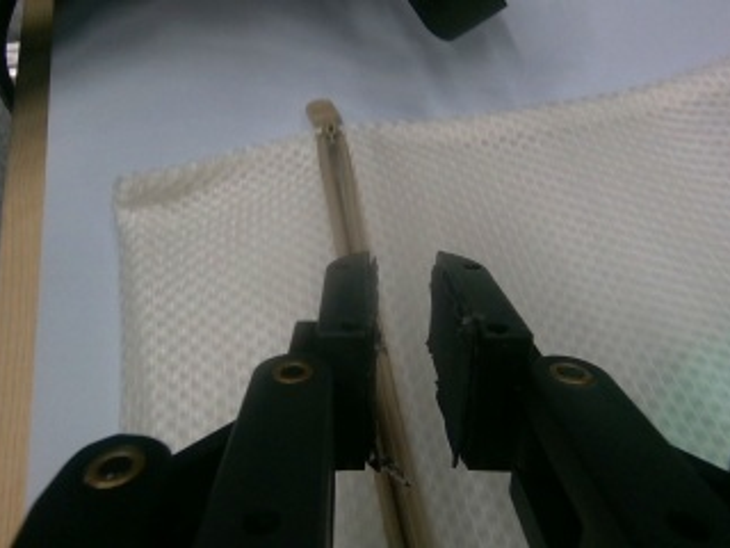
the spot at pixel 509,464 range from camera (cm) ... 7.7
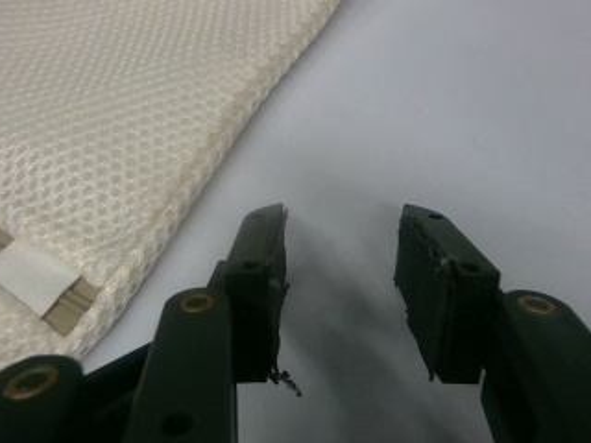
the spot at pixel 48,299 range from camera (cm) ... 11.4
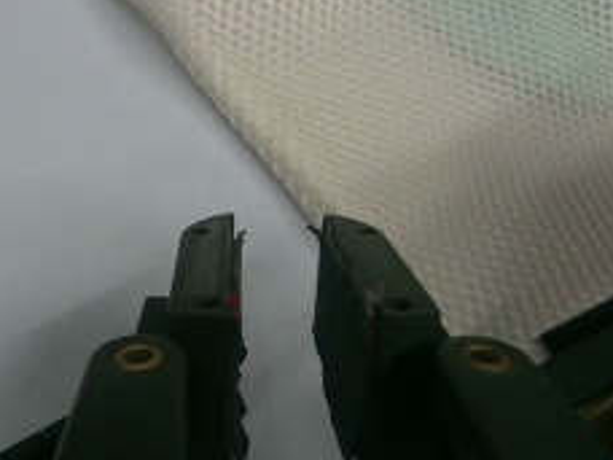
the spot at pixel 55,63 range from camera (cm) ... 16.4
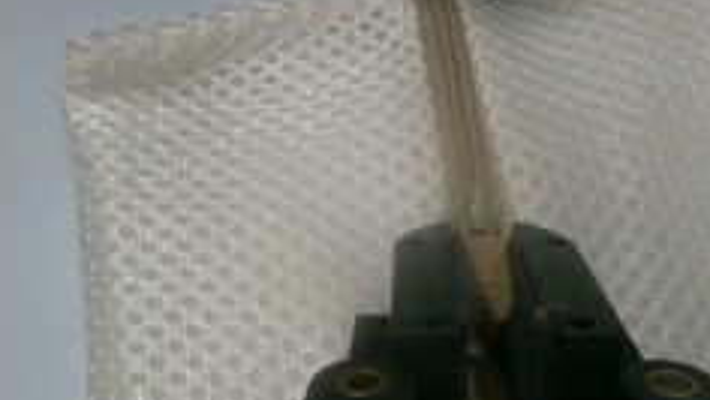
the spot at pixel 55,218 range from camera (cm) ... 13.9
